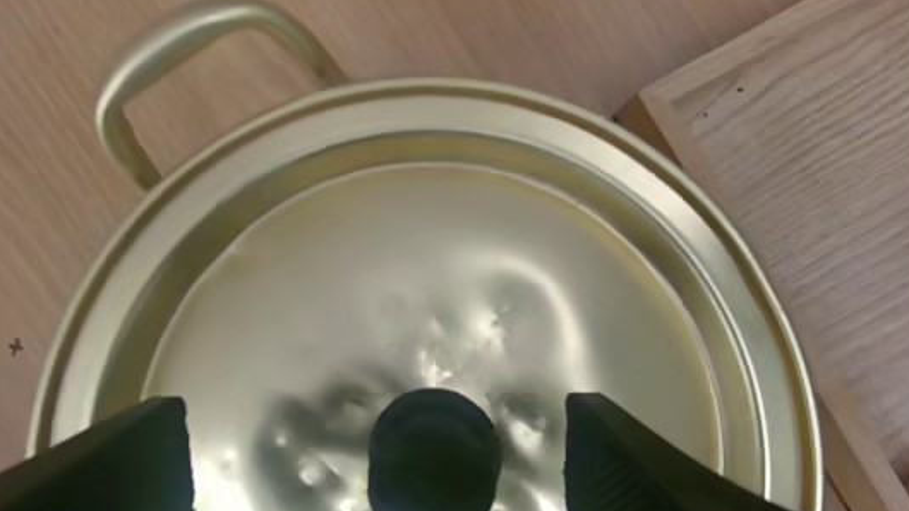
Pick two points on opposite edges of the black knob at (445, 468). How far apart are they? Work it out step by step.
Real size ~ 2.5 cm
Edge pixels: (369, 468), (499, 468)
Size in pixels = 499 - 369 = 130 px
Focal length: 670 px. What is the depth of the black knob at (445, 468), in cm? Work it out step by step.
Depth = focal length * real size / size in pixels = 670 * 2.5 / 130 = 12.9 cm
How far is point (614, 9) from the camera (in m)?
0.24
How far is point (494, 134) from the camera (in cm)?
15.8
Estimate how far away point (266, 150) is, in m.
0.15
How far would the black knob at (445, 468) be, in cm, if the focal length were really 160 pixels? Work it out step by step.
Depth = focal length * real size / size in pixels = 160 * 2.5 / 130 = 3.1 cm
